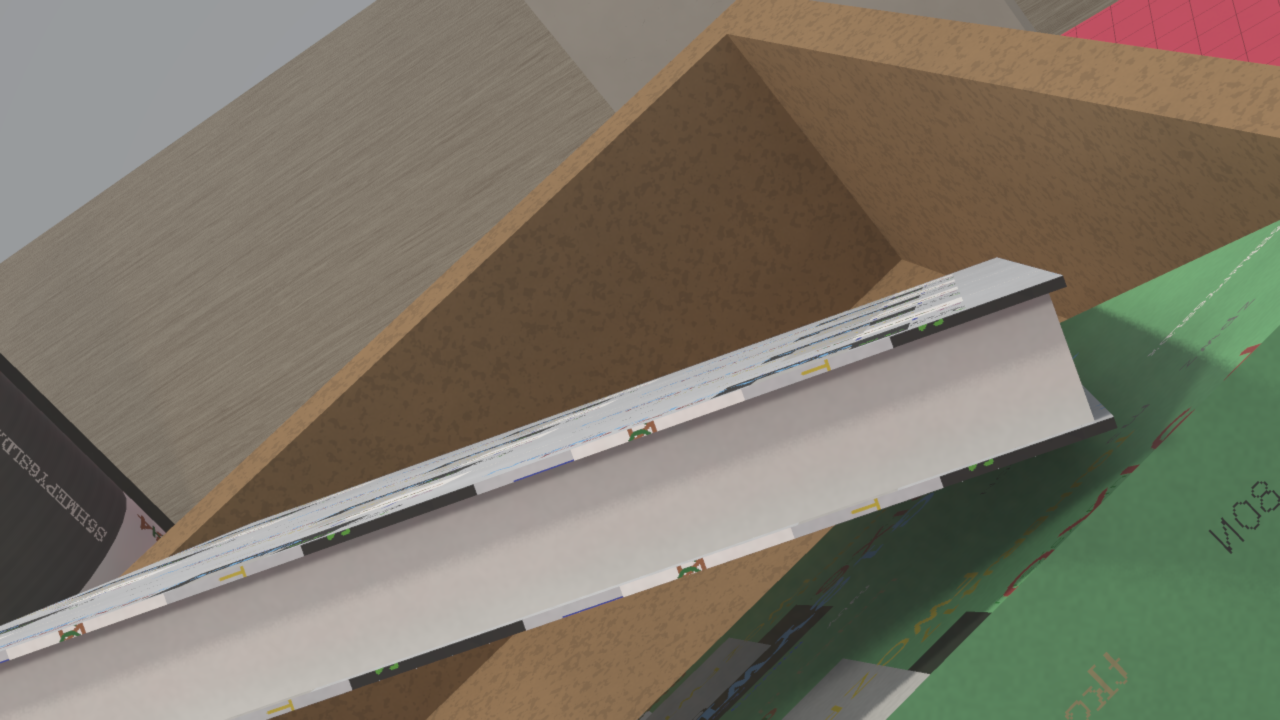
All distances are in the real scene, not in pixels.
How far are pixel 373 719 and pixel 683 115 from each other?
0.156 meters

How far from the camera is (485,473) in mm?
210

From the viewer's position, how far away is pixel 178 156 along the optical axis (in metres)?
5.331

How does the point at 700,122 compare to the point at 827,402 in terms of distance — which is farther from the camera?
the point at 700,122

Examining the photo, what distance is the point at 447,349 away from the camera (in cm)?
50.3

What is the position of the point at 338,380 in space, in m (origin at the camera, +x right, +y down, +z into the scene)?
(-0.068, 0.005, 0.505)

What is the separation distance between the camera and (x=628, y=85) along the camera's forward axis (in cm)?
187.9

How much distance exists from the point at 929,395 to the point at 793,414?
12 mm

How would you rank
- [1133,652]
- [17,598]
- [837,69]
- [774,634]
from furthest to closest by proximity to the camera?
[17,598], [837,69], [774,634], [1133,652]

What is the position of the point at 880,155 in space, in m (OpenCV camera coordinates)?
(0.052, -0.045, 0.488)

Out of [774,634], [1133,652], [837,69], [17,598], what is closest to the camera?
[1133,652]

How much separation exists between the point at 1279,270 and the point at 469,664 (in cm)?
33.0

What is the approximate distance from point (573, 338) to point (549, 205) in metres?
0.032

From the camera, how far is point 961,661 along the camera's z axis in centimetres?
18.9

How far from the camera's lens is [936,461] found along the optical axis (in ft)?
0.620

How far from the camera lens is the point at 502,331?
50.7cm

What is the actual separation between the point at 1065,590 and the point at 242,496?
32.8 centimetres

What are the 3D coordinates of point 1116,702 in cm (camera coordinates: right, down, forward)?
(4.0, 2.9, 18.9)

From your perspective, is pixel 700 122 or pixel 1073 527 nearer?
pixel 1073 527

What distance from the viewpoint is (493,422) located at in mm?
511

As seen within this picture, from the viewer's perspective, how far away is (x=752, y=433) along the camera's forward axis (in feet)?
0.627
